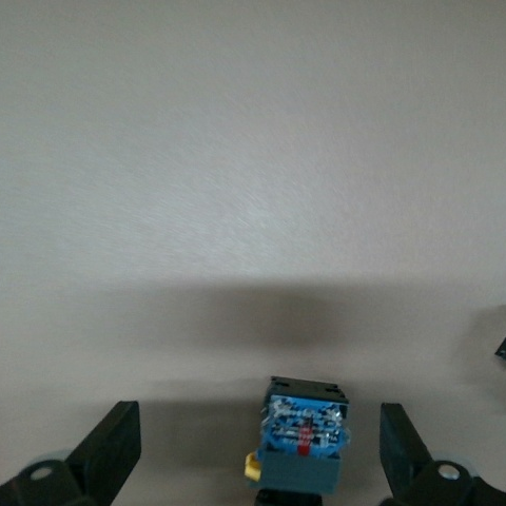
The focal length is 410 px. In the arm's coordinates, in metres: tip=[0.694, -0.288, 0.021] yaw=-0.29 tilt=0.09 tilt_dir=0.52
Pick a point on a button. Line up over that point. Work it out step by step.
Button: pixel (305, 432)
Spot straight below the gripper: (261, 402)
Error right in the picture ≈ 0.018 m
Error up in the picture ≈ -0.010 m
Picture right, in the arm's axes = (cos(yaw), sin(yaw)) = (cos(-0.29), sin(-0.29)) = (0.958, -0.286)
Picture up, in the arm's axes = (-sin(yaw), cos(yaw)) = (0.286, 0.958)
Move = error right × picture right + error up × picture up = 0.018 × (0.958, -0.286) + (-0.010) × (0.286, 0.958) = (0.014, -0.015) m
New position = tip + move = (0.694, -0.288) + (0.014, -0.015) = (0.708, -0.303) m
Distance to move = √(0.014² + (-0.015)²) = 0.021 m
Lined up already (within 0.02 m)? 0.021 ≥ 0.02, so no
